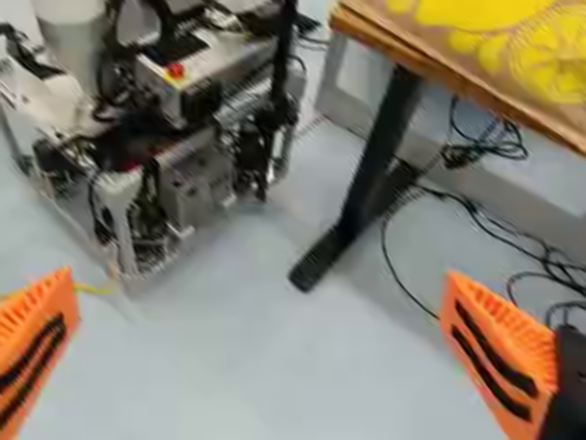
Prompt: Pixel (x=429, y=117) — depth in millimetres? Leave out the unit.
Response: 1360

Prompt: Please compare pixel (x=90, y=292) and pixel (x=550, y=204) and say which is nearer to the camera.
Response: pixel (x=90, y=292)

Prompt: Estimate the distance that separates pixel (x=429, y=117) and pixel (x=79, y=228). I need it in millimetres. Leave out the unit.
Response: 1017

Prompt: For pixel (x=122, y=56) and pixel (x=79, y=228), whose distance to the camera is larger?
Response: pixel (x=79, y=228)

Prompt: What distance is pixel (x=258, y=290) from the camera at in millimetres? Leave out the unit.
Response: 1142

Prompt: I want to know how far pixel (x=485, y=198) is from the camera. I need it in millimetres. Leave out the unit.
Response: 1397

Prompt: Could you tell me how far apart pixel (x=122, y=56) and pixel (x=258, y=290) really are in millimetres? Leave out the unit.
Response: 621

